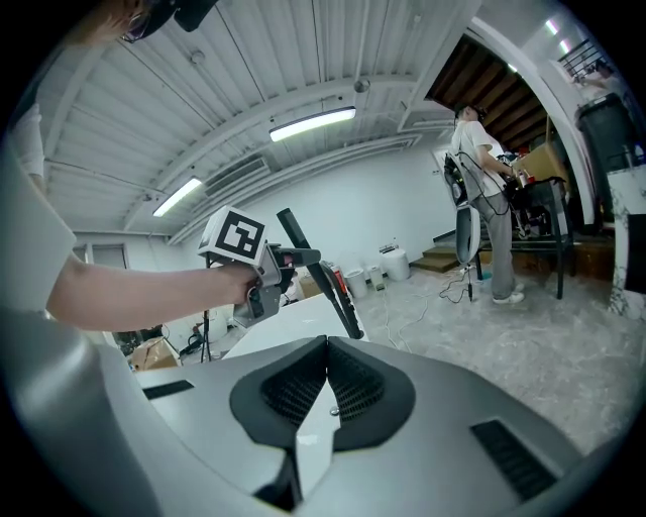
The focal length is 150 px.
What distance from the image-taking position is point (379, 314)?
241.9 centimetres

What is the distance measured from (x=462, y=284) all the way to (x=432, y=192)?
3493 mm

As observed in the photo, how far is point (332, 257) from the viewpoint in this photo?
4166 mm

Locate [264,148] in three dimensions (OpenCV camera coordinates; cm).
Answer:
(-141.1, -249.9, 312.8)

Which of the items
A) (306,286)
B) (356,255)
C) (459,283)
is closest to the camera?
(459,283)

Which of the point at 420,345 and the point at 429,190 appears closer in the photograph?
the point at 420,345

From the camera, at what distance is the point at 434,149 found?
4.178 m

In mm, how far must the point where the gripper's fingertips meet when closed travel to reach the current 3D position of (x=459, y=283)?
3045

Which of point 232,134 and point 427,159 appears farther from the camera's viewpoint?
point 427,159

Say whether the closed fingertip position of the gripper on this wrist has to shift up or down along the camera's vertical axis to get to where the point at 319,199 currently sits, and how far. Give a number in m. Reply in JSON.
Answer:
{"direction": "up", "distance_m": 1.571}

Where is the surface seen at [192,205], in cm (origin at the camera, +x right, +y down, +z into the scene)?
(-398.1, -145.1, 369.1)

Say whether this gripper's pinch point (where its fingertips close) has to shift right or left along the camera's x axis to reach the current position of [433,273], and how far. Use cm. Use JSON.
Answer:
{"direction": "right", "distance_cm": 241.2}

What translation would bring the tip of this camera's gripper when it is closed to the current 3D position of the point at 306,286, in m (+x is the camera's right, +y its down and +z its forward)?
(-0.357, 0.622, 3.004)

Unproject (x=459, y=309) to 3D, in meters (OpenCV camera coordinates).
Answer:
(1.763, 0.729, 1.545)

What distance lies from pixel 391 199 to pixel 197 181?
4.910m

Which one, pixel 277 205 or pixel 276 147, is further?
pixel 277 205

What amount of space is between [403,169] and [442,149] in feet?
7.415

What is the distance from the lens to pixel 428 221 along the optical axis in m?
4.136

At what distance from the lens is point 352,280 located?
3.462 m

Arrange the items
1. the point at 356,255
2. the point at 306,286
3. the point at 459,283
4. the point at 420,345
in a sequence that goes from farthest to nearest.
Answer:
1. the point at 356,255
2. the point at 306,286
3. the point at 459,283
4. the point at 420,345

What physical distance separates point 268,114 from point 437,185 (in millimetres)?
5169

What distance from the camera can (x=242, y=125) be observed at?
2.041m

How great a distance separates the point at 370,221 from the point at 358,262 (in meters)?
1.182

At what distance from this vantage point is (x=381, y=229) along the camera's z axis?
13.577ft

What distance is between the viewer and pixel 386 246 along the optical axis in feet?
13.553

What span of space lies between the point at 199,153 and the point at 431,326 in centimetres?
466.6

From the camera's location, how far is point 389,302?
8.772 ft
